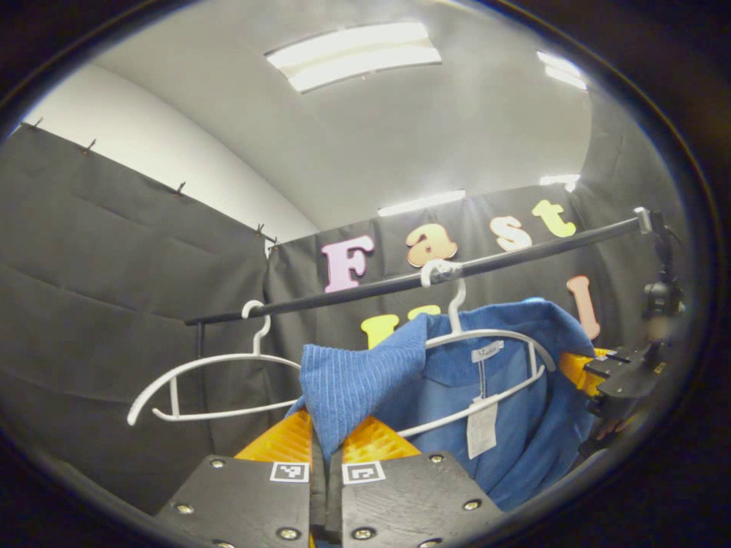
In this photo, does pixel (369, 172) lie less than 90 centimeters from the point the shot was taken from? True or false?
False
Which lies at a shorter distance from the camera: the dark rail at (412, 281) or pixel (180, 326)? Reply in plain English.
the dark rail at (412, 281)
